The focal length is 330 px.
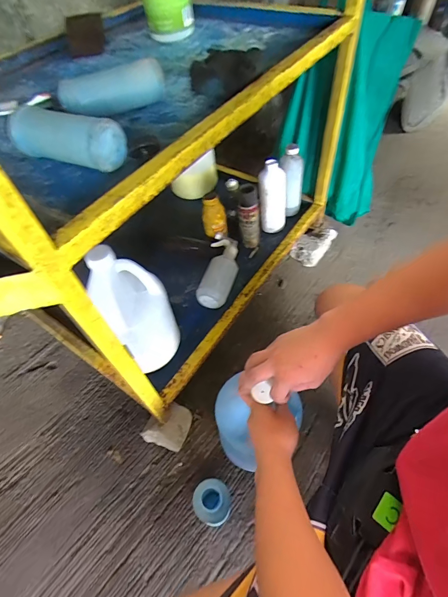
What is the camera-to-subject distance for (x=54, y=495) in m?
0.654

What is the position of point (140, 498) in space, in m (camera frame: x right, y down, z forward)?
(-0.167, 0.401, 0.654)

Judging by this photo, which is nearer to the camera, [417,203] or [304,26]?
[304,26]

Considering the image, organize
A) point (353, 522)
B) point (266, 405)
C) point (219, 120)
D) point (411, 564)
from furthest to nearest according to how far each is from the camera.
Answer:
point (266, 405)
point (219, 120)
point (353, 522)
point (411, 564)

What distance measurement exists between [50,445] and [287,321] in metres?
0.637

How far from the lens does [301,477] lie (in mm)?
661

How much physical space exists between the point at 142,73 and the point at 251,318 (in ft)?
1.957

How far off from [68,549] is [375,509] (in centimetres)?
57.3

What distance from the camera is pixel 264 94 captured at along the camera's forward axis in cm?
45.4

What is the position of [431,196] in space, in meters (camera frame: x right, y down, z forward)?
(0.771, -0.380, 1.215)

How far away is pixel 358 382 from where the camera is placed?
0.479 meters

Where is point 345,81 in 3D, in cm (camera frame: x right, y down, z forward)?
(26.2, -47.0, 70.6)

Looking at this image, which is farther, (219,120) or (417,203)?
(417,203)

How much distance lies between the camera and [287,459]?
400 mm

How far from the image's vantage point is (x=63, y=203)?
0.385m

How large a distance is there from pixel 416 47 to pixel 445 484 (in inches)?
66.47

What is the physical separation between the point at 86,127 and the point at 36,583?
2.453 feet

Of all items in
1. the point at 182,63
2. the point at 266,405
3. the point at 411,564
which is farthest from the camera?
the point at 182,63

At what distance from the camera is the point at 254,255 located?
0.881 m

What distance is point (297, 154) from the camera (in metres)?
0.825

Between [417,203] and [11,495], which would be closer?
[11,495]

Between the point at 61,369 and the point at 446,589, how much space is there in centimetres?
82.0

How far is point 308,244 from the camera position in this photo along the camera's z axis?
95.2 cm
